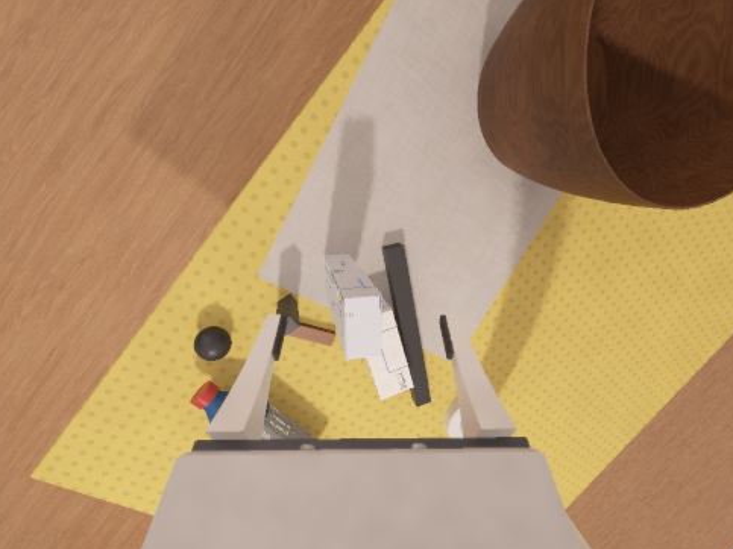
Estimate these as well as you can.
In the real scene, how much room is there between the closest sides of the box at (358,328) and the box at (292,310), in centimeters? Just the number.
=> 3.5
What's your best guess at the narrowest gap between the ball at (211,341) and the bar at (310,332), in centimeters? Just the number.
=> 5.5
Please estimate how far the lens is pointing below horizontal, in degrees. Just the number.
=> 70
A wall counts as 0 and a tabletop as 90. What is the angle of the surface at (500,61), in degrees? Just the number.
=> 12
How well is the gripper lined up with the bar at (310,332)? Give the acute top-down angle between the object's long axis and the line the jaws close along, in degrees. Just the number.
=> 21
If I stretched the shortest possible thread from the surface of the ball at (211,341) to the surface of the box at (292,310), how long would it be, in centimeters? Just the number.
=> 6.4
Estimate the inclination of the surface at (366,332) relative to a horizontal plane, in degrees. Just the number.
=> 0
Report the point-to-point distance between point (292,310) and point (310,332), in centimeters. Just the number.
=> 6.7
